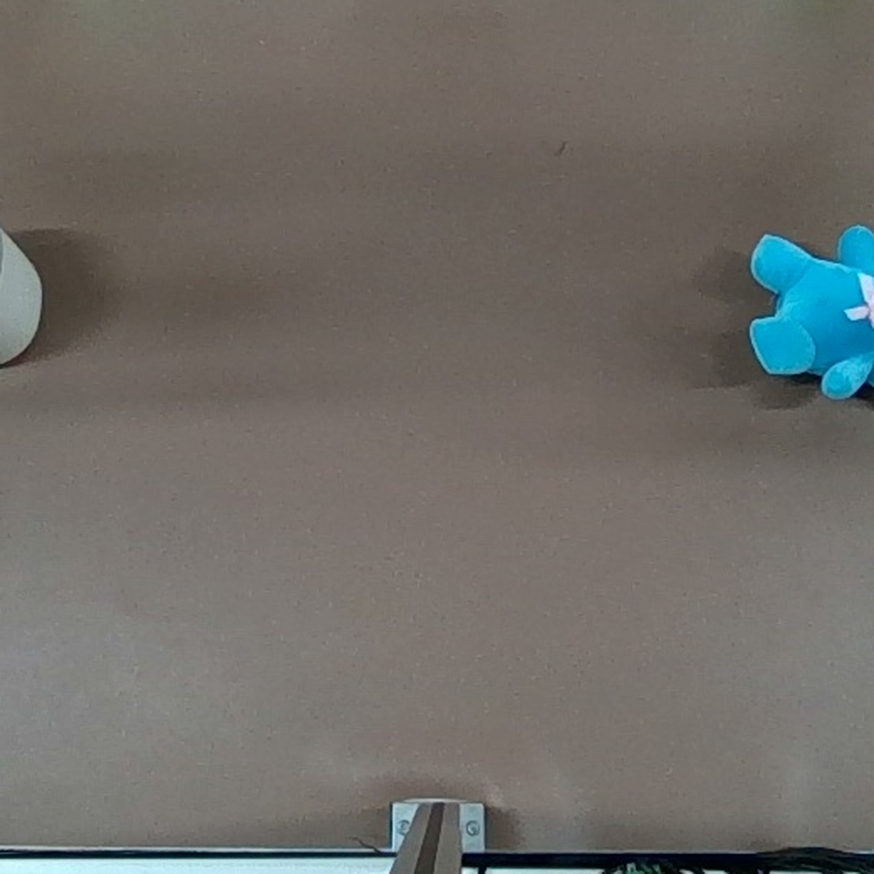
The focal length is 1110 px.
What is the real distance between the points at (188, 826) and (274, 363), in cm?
42.6
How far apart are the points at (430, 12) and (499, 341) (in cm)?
39.4
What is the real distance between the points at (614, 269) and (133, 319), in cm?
49.9
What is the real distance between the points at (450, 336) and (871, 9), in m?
0.617
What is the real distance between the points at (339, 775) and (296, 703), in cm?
7.3
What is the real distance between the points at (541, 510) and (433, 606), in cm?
13.6
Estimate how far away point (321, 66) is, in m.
1.235
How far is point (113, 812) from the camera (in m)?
0.972
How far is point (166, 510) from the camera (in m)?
1.066
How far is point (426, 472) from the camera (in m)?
1.075
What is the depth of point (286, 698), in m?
1.002
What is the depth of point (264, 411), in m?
1.099
